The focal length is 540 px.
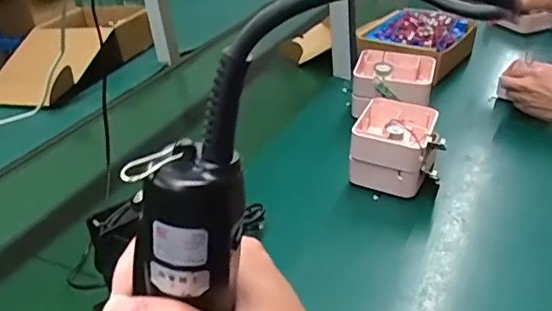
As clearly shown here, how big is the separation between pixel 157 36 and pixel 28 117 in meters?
0.345

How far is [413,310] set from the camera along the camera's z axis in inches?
22.93

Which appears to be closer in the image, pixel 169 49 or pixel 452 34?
pixel 452 34

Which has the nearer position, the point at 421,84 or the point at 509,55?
the point at 421,84

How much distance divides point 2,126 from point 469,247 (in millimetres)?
875

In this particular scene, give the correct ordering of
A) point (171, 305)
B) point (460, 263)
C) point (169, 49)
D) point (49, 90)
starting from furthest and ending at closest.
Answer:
point (169, 49) → point (49, 90) → point (460, 263) → point (171, 305)

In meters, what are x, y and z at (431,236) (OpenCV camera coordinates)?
(0.195, 0.101, 0.676)

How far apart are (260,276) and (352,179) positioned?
527mm

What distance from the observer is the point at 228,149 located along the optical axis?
0.198 meters

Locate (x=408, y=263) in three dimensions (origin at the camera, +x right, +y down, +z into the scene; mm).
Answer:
(161, 131, 653)

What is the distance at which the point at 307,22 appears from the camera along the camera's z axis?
3.923 feet

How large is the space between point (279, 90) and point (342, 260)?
1.923ft

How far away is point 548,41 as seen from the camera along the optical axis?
110.3 centimetres

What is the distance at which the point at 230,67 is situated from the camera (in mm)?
182

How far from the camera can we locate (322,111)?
98.0 cm

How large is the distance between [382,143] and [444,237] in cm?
14.1

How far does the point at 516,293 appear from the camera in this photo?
59.3cm

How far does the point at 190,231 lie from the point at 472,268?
50.6cm

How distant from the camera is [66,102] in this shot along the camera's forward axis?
1.140 metres

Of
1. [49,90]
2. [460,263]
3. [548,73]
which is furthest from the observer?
[49,90]

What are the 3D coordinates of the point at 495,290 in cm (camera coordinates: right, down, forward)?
(24.2, 15.0, 59.7)

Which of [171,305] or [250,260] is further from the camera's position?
[250,260]

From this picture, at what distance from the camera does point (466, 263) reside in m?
0.627
